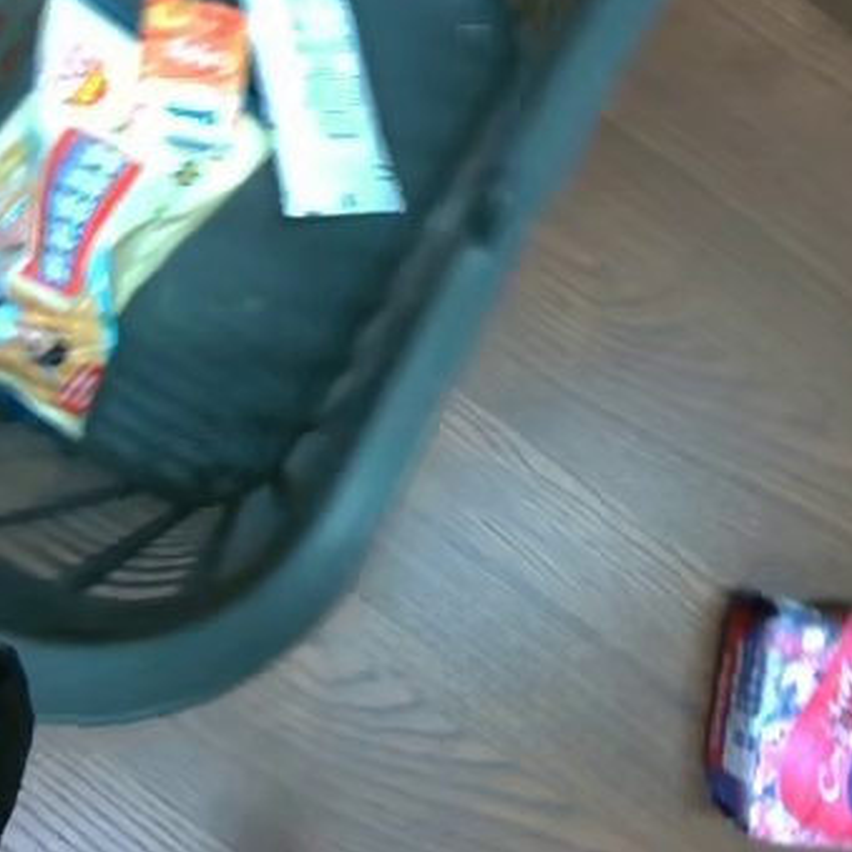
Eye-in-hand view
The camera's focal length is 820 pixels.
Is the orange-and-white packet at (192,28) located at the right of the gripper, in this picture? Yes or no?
No
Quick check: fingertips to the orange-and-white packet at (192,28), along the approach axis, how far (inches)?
Around 15.1 in
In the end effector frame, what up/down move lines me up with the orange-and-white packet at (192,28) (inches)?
2.4 in up
